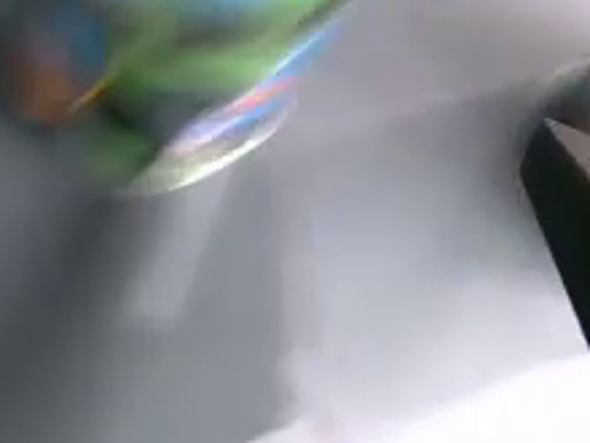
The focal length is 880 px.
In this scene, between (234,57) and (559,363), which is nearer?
(234,57)

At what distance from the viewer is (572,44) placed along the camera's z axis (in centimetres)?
23.4

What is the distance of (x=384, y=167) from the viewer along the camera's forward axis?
0.220 m

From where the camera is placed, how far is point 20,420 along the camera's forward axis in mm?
188

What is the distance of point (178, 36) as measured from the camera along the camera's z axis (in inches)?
5.69

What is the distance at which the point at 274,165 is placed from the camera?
0.705 feet

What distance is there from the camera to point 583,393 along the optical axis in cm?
21.2

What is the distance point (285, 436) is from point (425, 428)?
0.031 meters

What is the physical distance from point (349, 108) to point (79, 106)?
0.074m

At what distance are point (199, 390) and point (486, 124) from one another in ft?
0.313

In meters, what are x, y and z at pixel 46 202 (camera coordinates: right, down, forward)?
(-0.058, -0.004, 0.201)

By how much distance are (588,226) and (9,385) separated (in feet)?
0.415

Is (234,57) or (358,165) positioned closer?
(234,57)

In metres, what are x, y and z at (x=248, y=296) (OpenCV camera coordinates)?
(-0.011, 0.017, 0.205)

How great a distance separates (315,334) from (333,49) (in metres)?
0.071

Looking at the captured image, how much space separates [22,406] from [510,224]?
4.77 inches

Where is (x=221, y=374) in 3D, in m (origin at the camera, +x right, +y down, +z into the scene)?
(-0.017, 0.034, 0.199)

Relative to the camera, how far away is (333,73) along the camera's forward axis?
223 mm

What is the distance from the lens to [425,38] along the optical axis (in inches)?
9.01

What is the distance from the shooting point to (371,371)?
0.206 metres
